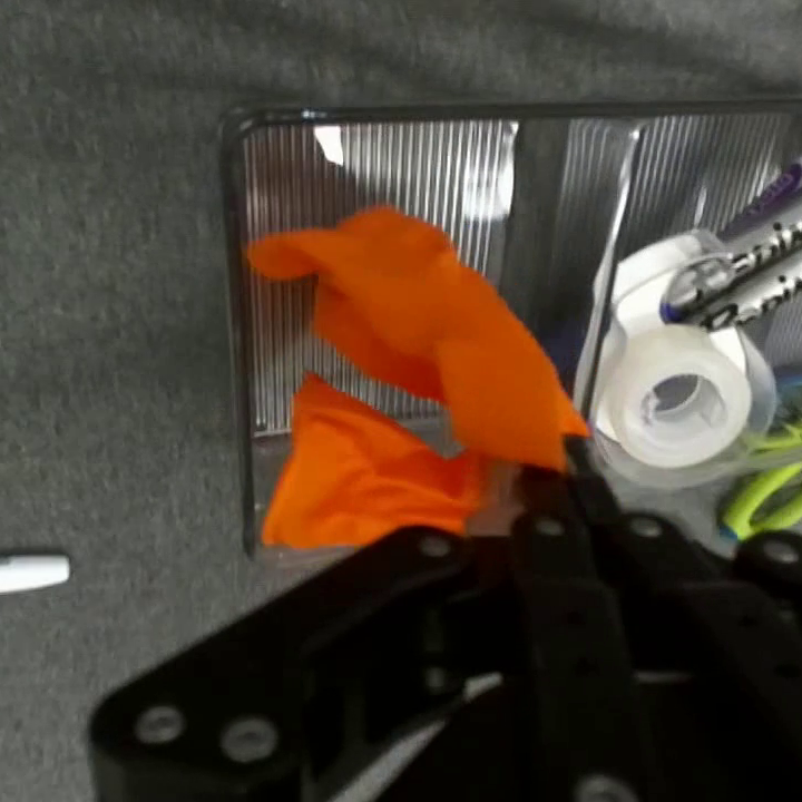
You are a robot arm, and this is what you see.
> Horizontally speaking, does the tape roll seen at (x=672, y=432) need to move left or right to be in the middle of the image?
Left.
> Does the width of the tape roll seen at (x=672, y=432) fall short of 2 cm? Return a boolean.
False
